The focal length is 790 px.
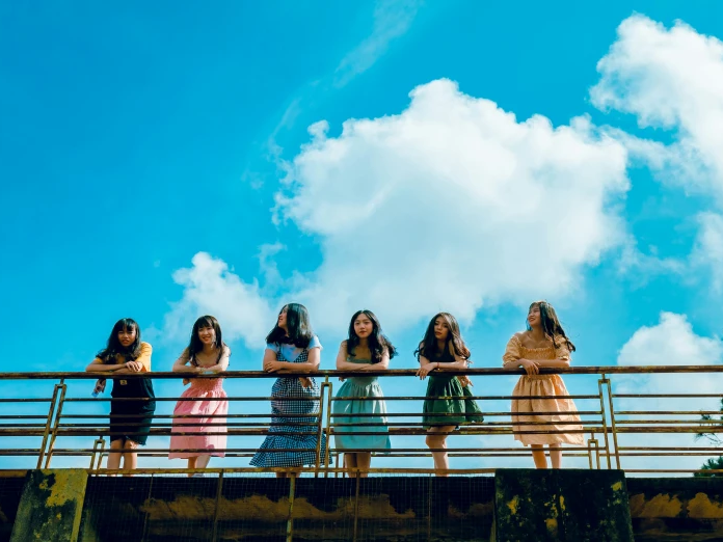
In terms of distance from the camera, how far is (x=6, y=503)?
7.41 meters

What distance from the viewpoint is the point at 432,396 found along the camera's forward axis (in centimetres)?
771

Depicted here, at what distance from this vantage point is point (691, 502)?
23.3 feet

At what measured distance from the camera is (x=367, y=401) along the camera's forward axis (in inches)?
307

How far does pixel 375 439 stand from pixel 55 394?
321cm

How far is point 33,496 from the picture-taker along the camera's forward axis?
724 cm

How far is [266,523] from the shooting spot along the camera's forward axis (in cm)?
727

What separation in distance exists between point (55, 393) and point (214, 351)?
5.31 ft

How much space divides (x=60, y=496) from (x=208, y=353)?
6.55ft

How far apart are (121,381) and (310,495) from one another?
7.96 feet

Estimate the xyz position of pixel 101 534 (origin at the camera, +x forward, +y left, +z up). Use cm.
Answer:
(733, 243, -246)

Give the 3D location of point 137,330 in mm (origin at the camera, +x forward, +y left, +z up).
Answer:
(8500, 2425, -649)

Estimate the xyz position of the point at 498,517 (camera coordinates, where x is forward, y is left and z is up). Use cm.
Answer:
(694, -121, -218)

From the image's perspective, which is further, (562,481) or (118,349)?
(118,349)

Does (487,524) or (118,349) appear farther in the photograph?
(118,349)

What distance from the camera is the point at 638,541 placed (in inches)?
280

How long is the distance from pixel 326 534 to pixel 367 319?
7.09 feet

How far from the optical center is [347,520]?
7194 millimetres

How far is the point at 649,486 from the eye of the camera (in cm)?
719

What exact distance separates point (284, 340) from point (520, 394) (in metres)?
2.49
